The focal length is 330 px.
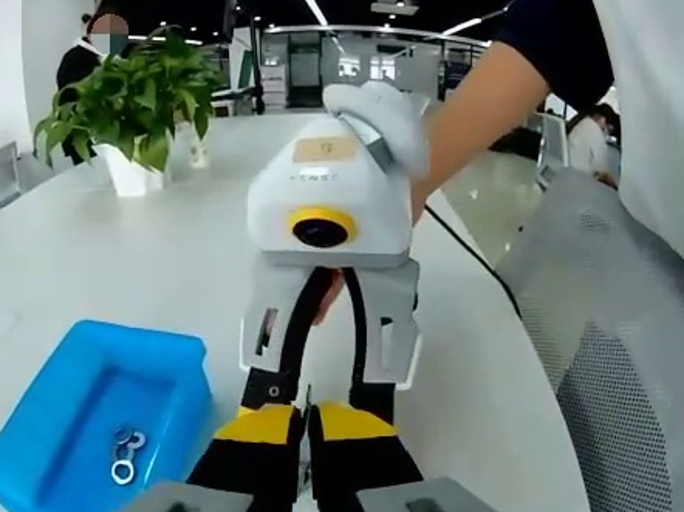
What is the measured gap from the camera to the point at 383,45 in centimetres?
509.7

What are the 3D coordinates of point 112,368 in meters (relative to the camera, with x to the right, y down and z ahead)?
(-0.191, 0.097, 0.213)

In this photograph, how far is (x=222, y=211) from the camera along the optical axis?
50.7 centimetres

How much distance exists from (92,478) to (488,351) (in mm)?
334

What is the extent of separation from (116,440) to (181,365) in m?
0.08

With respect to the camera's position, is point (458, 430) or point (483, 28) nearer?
point (458, 430)

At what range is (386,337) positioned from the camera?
15.7 centimetres

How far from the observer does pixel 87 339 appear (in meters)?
0.20

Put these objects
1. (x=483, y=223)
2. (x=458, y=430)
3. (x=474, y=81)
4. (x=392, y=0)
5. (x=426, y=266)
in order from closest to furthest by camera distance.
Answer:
(x=458, y=430) < (x=474, y=81) < (x=426, y=266) < (x=483, y=223) < (x=392, y=0)

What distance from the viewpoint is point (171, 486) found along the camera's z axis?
4.9cm

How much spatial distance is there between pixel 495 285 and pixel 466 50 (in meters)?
6.50

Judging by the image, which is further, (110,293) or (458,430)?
(110,293)

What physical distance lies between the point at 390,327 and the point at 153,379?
192 mm

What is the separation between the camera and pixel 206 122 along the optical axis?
0.59m

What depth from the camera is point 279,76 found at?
5.41m

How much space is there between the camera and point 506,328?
29.4cm

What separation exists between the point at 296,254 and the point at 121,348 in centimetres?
17.2

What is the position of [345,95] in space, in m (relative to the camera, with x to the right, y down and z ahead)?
(0.003, -0.072, 0.134)

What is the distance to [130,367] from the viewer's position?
214 millimetres

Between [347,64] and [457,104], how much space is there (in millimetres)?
6138

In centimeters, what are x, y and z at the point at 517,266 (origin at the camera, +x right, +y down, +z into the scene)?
(22.3, 1.3, 37.0)

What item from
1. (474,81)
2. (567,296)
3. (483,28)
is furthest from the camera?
(483,28)
